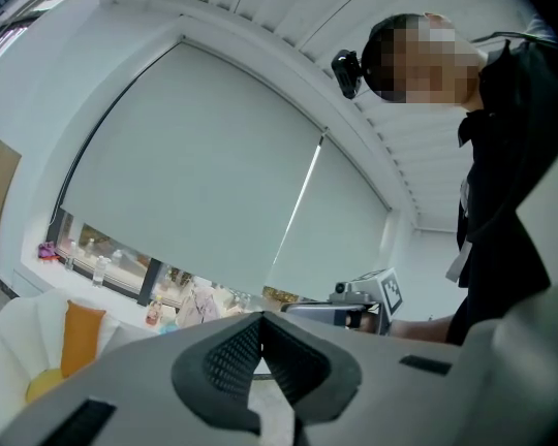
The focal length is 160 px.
- depth of the spot at (330, 285): 5 feet.
- the spot at (243, 192) or the spot at (315, 266) farther away: The spot at (315, 266).
- depth of the spot at (394, 142): 5 feet.
- the spot at (319, 278) z-depth: 5 feet.
- camera depth of the spot at (376, 122): 5 feet.
- the spot at (319, 145) distance from lens: 5 feet.
